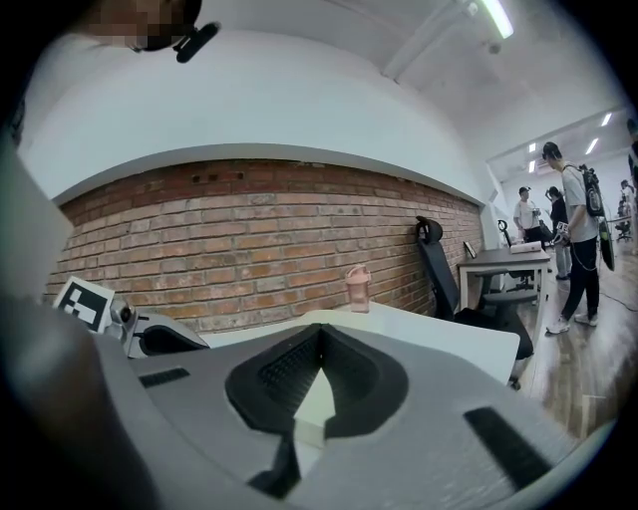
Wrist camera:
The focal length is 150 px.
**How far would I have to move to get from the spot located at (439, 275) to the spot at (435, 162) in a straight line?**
93.8 centimeters or so.

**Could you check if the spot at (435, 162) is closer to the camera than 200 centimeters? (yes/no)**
yes

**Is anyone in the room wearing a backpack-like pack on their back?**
Yes, one person is.

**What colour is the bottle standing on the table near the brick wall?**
Pink

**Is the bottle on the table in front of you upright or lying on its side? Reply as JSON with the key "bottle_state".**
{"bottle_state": "upright"}

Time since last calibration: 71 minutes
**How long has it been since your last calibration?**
It has been 71 minutes since my last calibration.

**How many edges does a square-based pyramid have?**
Eight edges

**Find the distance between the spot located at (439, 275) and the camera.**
Maybe 66.4 centimeters.

